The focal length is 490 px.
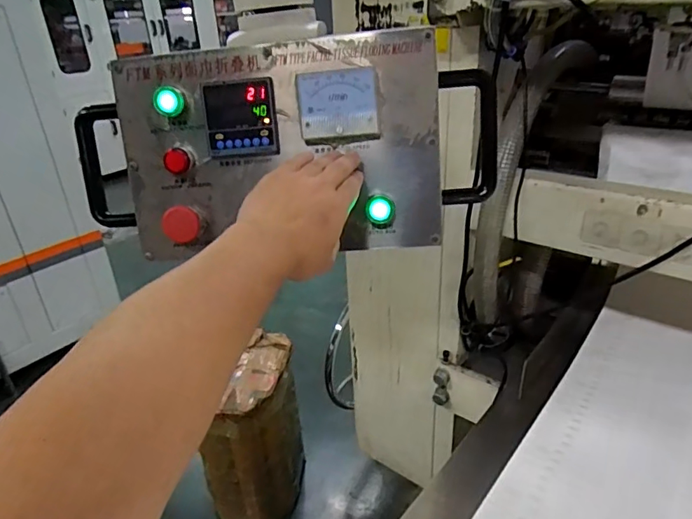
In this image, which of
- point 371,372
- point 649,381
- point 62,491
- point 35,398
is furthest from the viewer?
point 371,372

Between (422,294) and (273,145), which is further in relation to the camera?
(422,294)

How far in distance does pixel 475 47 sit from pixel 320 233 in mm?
548

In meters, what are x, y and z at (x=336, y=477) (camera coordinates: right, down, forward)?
(-0.035, 0.771, 1.739)

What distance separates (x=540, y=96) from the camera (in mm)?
829

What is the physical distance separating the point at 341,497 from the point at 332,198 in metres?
1.53

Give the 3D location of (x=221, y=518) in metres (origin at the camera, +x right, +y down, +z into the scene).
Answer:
(-0.355, 0.739, 1.405)

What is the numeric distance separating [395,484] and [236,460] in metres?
0.59

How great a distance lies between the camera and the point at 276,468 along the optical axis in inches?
56.53

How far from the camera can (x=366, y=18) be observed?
2.944ft

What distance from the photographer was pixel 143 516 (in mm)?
213

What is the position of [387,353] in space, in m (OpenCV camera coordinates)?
(0.103, 0.235, 1.235)

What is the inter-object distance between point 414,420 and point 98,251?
165.7 cm

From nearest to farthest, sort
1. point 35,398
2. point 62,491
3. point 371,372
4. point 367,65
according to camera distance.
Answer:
point 62,491, point 35,398, point 367,65, point 371,372

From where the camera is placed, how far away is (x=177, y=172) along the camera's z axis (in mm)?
518

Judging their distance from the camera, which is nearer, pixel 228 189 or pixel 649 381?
pixel 228 189

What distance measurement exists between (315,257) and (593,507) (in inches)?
22.18

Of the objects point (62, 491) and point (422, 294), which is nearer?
point (62, 491)

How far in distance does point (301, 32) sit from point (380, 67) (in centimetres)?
10.6

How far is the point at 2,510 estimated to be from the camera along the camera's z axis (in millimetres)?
163

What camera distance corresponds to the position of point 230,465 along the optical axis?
137.9cm

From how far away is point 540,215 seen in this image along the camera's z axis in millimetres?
839

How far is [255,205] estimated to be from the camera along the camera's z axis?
39.5 cm
